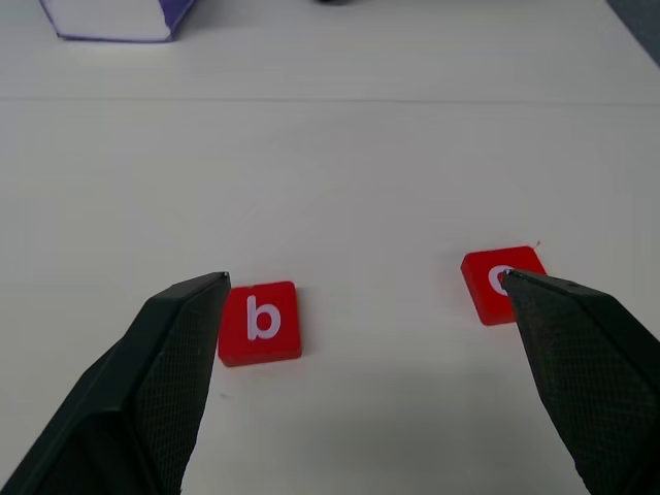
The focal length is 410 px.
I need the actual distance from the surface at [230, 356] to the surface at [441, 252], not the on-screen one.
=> 0.109 metres
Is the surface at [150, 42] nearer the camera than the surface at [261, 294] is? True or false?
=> false
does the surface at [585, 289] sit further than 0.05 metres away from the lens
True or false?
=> true
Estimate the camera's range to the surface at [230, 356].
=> 0.151 metres
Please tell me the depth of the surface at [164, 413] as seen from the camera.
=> 0.065 metres
